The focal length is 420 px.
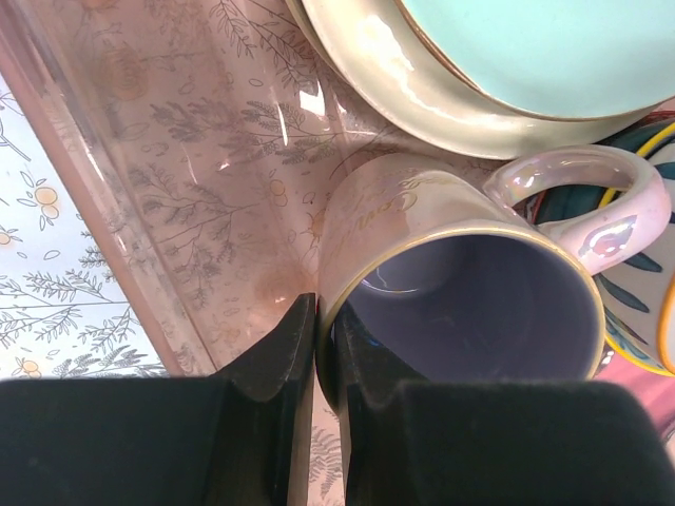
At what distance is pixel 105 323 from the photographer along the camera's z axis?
284 millimetres

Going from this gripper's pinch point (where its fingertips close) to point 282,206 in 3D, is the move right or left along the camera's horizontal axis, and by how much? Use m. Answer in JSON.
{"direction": "left", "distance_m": 0.028}

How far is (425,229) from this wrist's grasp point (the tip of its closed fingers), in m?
0.051

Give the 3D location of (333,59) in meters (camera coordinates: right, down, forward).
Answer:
(0.002, -0.083, 0.173)

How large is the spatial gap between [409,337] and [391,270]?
44 mm

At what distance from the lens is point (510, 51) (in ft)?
0.530

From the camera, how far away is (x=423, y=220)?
0.121m

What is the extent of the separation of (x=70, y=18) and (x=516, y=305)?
0.259m

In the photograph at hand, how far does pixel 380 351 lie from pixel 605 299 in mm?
131

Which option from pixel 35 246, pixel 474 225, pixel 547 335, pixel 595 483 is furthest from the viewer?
pixel 35 246

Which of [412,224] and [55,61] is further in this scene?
[55,61]

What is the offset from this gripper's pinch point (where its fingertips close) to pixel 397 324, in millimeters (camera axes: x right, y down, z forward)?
(34, 14, 50)

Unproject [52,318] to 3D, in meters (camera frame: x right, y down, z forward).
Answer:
(-0.190, 0.042, 0.280)

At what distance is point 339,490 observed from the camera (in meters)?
0.364

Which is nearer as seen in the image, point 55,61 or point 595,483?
point 595,483

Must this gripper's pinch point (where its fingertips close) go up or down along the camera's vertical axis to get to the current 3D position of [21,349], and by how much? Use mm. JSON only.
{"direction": "down", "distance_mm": 47}

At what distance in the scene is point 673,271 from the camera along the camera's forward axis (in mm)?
139

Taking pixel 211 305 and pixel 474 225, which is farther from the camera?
pixel 211 305

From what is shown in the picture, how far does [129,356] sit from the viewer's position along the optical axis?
0.296 metres

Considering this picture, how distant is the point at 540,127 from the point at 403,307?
10.7 centimetres

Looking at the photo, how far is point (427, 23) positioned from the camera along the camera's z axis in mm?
154

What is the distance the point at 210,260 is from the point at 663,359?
0.787 feet

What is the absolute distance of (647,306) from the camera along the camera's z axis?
0.493 feet

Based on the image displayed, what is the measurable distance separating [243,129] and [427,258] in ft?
0.425

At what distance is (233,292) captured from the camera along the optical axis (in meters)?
0.282

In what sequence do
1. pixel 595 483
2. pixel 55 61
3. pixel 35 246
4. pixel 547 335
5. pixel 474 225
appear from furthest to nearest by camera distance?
pixel 35 246
pixel 55 61
pixel 547 335
pixel 474 225
pixel 595 483

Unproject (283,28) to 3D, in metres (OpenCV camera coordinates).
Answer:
(-0.025, -0.124, 0.224)
